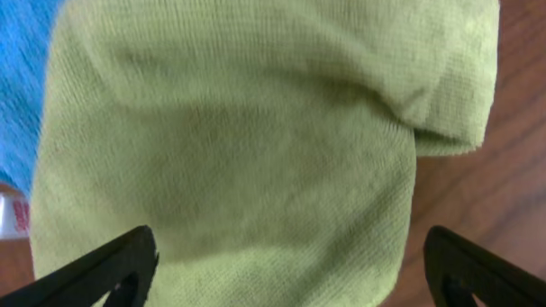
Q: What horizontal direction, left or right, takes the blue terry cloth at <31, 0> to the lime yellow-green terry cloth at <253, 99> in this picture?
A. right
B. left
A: A
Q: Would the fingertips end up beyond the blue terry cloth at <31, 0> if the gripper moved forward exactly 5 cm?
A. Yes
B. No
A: A
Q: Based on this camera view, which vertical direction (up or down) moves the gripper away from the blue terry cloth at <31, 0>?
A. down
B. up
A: A
